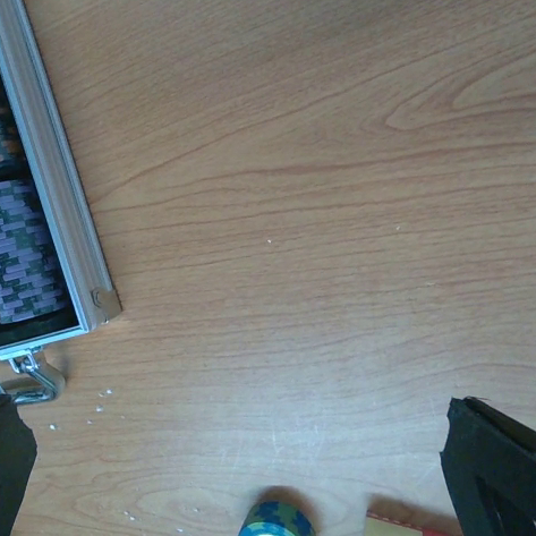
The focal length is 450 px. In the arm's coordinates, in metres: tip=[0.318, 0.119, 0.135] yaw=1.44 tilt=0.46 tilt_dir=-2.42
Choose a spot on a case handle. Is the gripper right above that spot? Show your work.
Case handle: pixel (32, 365)
Going straight down, the gripper lands at: (328, 298)
Offset right in the image ≈ -0.156 m
Offset up in the image ≈ -0.046 m
Image right, in the arm's axes = (cos(yaw), sin(yaw)) = (cos(1.44), sin(1.44)) = (0.130, 0.991)
Image up, in the arm's axes = (-sin(yaw), cos(yaw)) = (-0.991, 0.130)
Move = offset right × image right + offset up × image up = -0.156 × (0.130, 0.991) + (-0.046) × (-0.991, 0.130) = (0.025, -0.161) m
Target = tip + move = (0.318, 0.119) + (0.025, -0.161) = (0.343, -0.042) m
Distance to move = √(0.025² + (-0.161)²) = 0.163 m
Lined up (within 0.02 m)? 0.163 ≥ 0.02, so no
